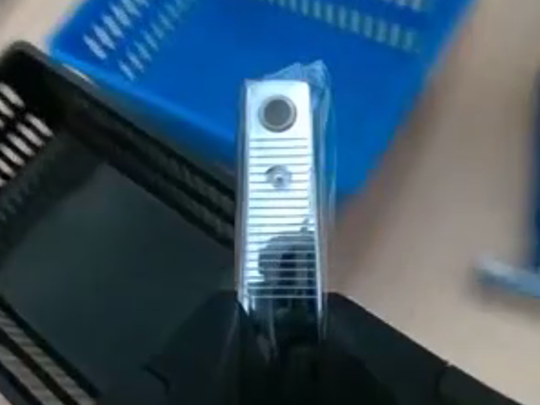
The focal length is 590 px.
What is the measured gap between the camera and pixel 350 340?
83 millimetres

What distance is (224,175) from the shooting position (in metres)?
0.230

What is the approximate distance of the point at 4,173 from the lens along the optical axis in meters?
0.286

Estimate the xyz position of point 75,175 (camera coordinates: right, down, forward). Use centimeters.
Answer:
(-9.9, -1.4, 29.1)

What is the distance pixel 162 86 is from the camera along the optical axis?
0.305m

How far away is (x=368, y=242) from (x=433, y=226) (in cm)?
2.9

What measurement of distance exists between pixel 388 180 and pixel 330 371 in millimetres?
192

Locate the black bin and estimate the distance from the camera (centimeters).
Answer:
(48, 235), 28.0 centimeters

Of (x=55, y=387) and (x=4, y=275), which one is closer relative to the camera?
(x=55, y=387)

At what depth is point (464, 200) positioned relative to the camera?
26.6 centimetres

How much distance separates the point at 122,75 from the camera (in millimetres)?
296

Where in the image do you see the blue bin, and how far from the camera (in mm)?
(264,15), 318 mm

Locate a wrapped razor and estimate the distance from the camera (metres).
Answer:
(279, 200), 0.101 metres

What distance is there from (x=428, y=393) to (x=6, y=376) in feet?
0.618

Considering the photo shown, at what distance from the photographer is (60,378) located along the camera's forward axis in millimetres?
243

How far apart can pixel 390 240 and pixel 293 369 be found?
17.6 cm

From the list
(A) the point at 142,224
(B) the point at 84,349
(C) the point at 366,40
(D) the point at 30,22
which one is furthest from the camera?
(D) the point at 30,22

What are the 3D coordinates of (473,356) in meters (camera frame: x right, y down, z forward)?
(0.080, 0.062, 0.238)

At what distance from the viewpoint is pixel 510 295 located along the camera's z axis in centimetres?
24.6
